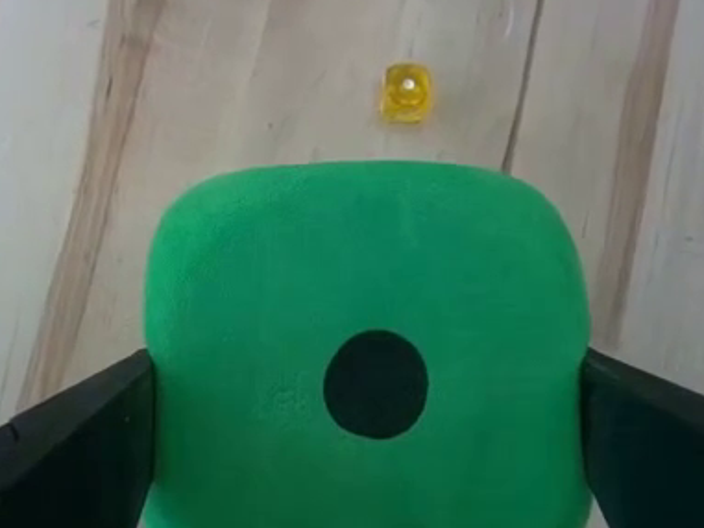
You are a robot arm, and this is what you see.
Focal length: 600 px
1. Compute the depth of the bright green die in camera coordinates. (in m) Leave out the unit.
0.097
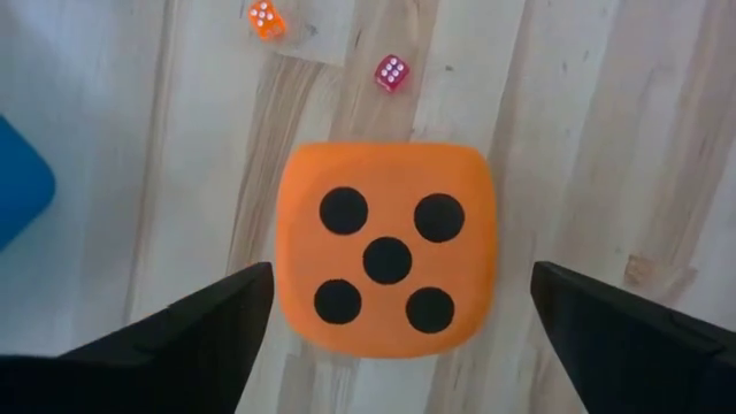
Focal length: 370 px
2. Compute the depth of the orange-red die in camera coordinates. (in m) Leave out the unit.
0.127
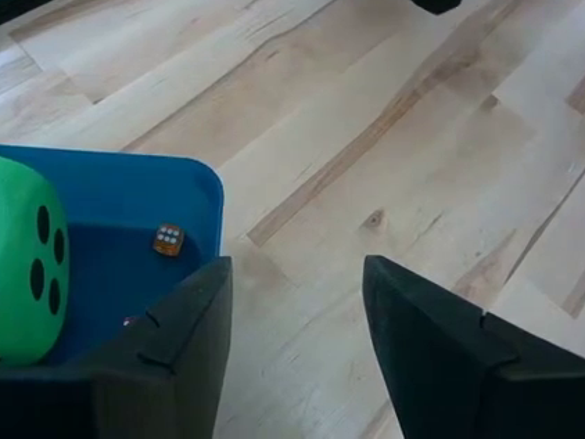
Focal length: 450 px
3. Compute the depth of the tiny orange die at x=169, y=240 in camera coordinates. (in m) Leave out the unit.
0.247
